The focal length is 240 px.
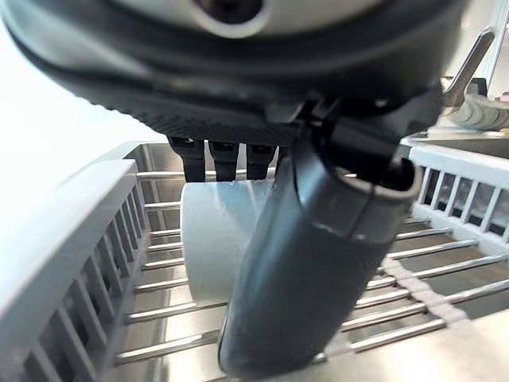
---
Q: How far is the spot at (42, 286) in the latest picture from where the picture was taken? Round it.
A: 4 inches
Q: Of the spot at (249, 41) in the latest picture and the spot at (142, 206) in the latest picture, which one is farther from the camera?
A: the spot at (142, 206) in the latest picture
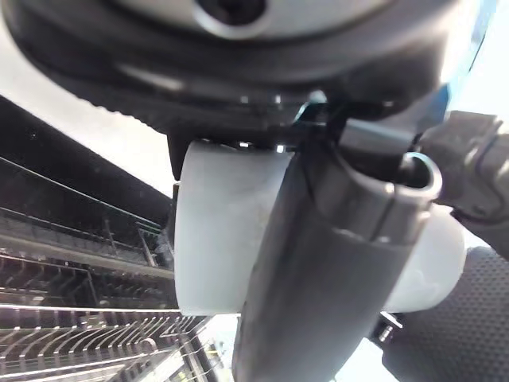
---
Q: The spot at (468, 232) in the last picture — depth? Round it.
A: 4 inches
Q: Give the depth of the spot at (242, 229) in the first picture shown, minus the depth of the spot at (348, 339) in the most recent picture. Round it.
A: 2 inches
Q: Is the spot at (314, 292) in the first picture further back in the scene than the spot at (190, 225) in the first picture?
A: no
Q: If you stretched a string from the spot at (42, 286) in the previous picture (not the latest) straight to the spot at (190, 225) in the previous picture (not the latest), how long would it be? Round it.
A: 2 inches
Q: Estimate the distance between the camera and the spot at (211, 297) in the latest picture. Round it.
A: 3 inches
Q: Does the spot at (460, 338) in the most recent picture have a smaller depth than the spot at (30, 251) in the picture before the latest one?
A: no
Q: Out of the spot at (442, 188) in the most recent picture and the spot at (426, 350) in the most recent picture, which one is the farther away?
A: the spot at (426, 350) in the most recent picture
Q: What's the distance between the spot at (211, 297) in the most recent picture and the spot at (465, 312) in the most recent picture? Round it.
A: 5 inches
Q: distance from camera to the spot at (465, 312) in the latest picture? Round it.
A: 5 inches
